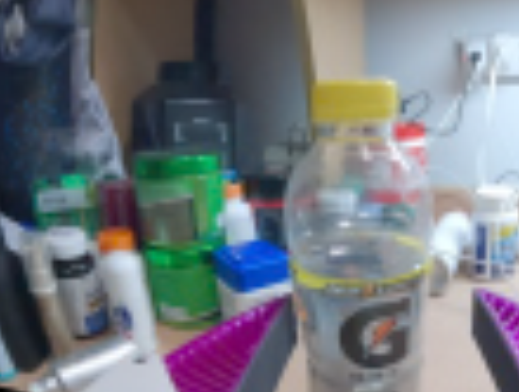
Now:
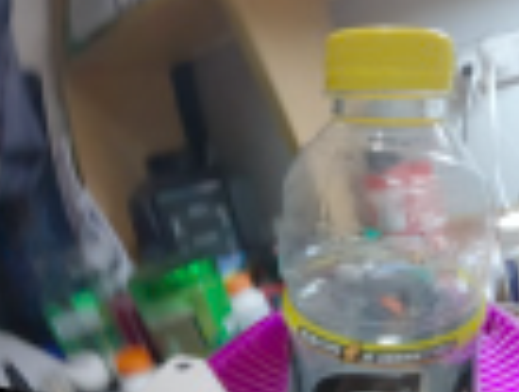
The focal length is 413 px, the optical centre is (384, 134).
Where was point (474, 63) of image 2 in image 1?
[482, 53]
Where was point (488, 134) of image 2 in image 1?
[477, 122]
